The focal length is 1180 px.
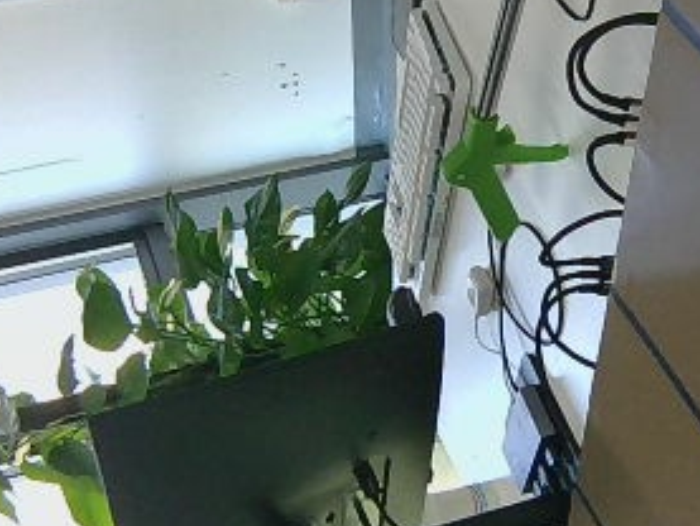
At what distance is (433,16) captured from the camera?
1287mm

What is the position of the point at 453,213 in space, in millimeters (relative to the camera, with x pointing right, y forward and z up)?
(125, 1419, 60)

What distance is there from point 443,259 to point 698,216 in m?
0.792

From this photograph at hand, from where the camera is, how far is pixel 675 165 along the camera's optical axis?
0.716 m

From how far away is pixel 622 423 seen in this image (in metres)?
0.885

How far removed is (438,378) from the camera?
1126 mm

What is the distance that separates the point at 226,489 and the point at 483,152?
39.2cm

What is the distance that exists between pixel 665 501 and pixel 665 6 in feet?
1.208

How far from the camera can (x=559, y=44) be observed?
1007mm

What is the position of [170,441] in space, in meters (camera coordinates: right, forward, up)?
(-0.150, 1.039, -0.152)

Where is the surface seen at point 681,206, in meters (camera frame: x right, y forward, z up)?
(0.207, 0.720, 0.036)

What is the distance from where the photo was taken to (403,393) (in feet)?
3.684

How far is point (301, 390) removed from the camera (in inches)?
41.70

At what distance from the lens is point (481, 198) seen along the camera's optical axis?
1.059 metres

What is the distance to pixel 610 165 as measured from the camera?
92.0 cm
